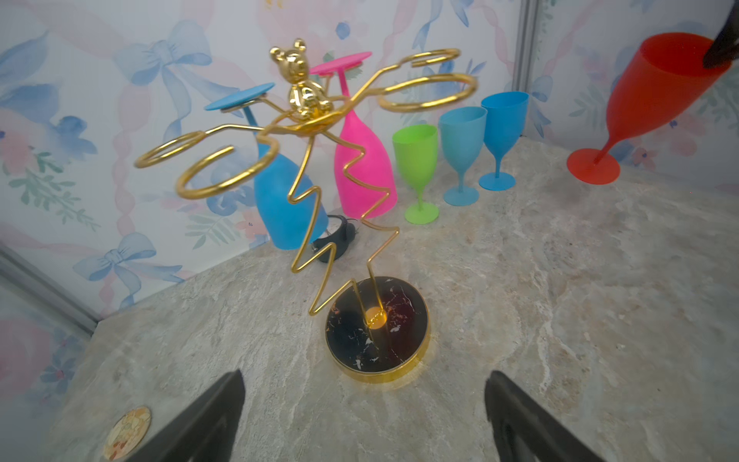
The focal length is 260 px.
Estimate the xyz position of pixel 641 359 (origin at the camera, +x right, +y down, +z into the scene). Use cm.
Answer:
(31.0, 12.7, 28.8)

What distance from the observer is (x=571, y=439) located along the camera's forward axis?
0.06 metres

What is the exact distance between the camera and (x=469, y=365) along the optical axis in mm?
323

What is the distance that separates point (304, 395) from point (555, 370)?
1.013ft

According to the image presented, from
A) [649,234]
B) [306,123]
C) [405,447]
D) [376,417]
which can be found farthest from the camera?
[649,234]

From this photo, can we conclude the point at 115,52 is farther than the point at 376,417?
Yes

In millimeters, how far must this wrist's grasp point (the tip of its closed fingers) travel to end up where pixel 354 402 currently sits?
269

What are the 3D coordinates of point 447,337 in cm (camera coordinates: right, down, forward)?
(11.6, 12.8, 35.6)

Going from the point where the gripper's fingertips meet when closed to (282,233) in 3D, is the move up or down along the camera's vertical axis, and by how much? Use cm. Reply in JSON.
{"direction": "up", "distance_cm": 5.5}

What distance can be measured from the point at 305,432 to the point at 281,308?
0.20 meters

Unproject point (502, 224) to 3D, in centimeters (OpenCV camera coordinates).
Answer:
(26.3, -2.3, 49.2)

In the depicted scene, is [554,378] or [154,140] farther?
[154,140]

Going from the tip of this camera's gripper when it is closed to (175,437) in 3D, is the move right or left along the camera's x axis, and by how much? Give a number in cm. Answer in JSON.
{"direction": "left", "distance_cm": 4.6}

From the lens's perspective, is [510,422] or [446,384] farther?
[446,384]

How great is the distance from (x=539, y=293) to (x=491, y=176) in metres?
0.32

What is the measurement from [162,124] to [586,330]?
0.73 m

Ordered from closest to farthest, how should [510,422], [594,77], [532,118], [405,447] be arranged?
[510,422] → [405,447] → [594,77] → [532,118]

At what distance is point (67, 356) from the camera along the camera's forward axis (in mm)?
514

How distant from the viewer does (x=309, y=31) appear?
50.3 centimetres

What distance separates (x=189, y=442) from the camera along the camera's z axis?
0.07 meters

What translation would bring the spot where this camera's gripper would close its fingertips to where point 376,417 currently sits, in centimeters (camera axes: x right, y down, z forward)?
(1.6, 14.8, 21.1)

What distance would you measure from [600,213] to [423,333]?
39.0 centimetres

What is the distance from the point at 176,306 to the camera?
1.734 ft

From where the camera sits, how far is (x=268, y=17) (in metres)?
0.47

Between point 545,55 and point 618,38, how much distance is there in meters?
0.15

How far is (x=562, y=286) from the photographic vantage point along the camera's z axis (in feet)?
1.22

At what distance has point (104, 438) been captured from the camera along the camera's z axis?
360 mm
